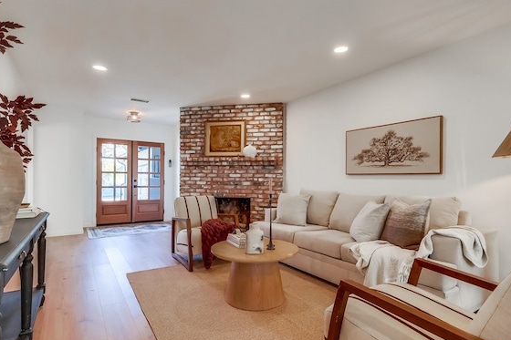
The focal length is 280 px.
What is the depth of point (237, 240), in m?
2.633
